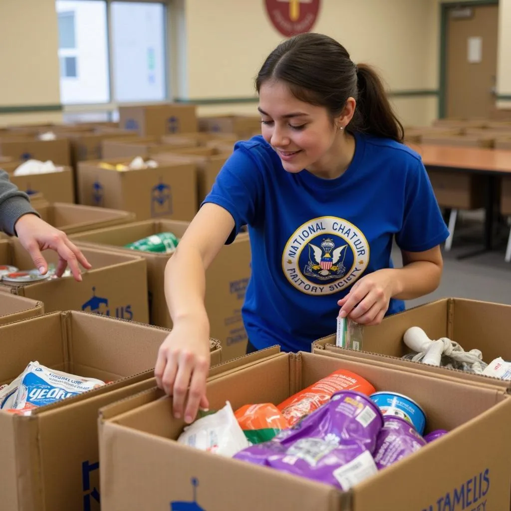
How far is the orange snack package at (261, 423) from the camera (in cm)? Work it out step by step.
Edges: (244, 433), (281, 412)
Actual span ≈ 5.7 cm
Apparent span = √((281 − 244)² + (433 − 412)²) = 43 px
Focal length ≈ 730 px
Depth = focal length × actual span / apparent span = 730 × 5.7 / 43 = 96.8 cm
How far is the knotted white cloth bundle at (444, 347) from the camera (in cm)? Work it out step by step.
Edges: (403, 338), (484, 369)
Actual span ≈ 15.8 cm
Apparent span = √((484 − 403)² + (369 − 338)²) = 87 px
Depth = focal length × actual span / apparent span = 730 × 15.8 / 87 = 132.6 cm
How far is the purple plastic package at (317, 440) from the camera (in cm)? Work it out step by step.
Edges: (255, 464), (368, 396)
Actual span ≈ 14.8 cm
Apparent span = √((368 − 255)² + (464 − 396)²) = 132 px
Depth = focal length × actual span / apparent span = 730 × 14.8 / 132 = 81.8 cm
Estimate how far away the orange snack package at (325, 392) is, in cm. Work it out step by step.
Edges: (281, 412), (366, 379)
Actual span ≈ 13.1 cm
Apparent span = √((366 − 281)² + (412 − 379)²) = 91 px
Depth = focal length × actual span / apparent span = 730 × 13.1 / 91 = 105.1 cm
